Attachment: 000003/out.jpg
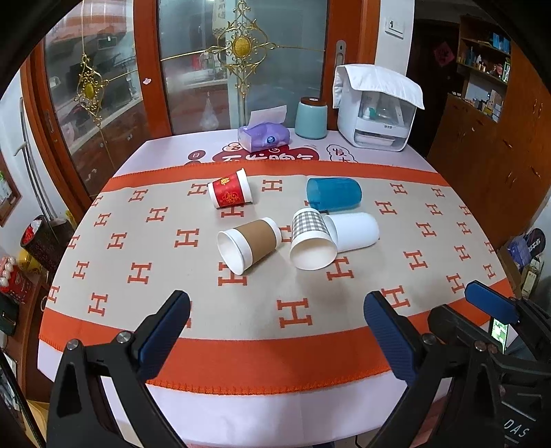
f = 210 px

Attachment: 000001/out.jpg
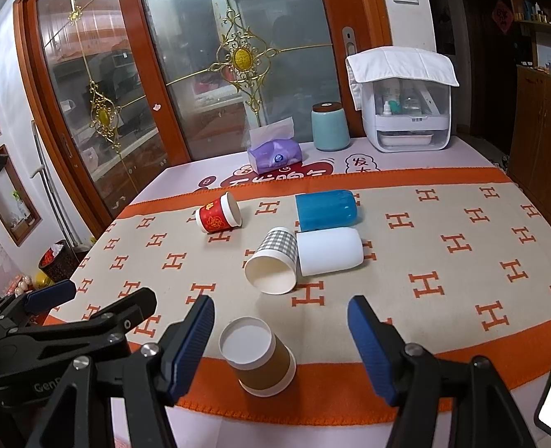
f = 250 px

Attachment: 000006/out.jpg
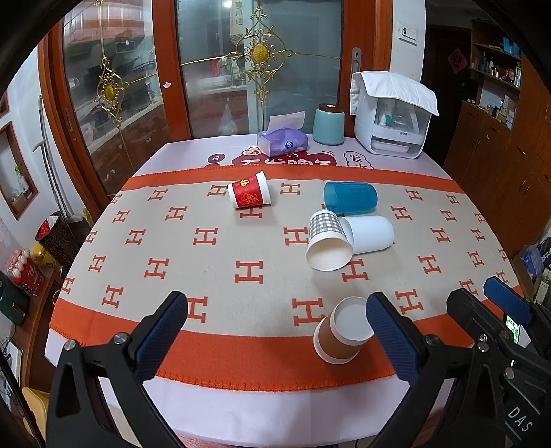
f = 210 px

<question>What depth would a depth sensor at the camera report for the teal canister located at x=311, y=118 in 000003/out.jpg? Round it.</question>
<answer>approximately 61 cm</answer>
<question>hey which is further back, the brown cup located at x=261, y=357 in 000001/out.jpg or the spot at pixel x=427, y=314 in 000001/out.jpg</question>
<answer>the spot at pixel x=427, y=314 in 000001/out.jpg</answer>
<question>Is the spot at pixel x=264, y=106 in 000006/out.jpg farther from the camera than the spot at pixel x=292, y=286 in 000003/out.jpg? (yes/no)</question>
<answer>yes</answer>
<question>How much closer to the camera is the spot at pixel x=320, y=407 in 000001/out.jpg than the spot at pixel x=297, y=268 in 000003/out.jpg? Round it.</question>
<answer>12 cm</answer>
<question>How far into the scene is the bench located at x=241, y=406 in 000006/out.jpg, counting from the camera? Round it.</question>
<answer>approximately 20 cm</answer>
